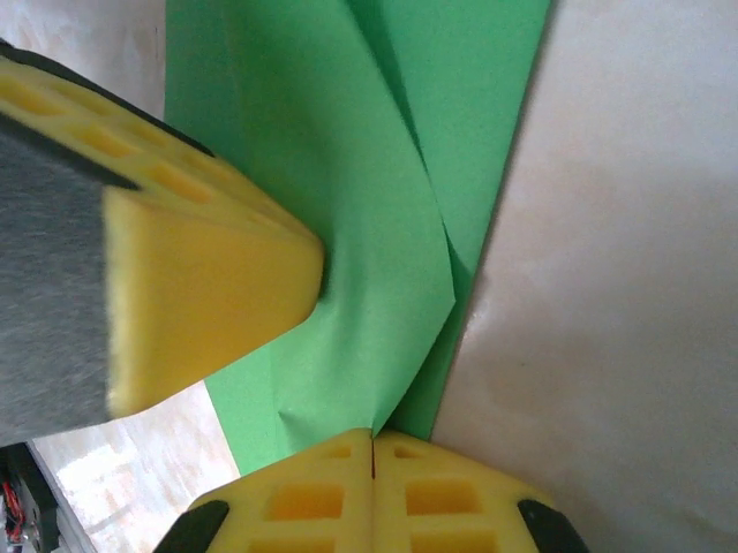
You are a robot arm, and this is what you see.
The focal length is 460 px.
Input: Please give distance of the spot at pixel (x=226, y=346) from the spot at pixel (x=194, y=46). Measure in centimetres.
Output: 7.6
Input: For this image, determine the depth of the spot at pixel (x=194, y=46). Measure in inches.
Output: 4.2
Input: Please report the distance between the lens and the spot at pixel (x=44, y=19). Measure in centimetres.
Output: 16.1
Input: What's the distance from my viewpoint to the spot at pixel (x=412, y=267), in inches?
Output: 3.0
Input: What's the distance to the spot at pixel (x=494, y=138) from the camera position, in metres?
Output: 0.066
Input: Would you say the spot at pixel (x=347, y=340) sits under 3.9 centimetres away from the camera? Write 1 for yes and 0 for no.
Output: 0
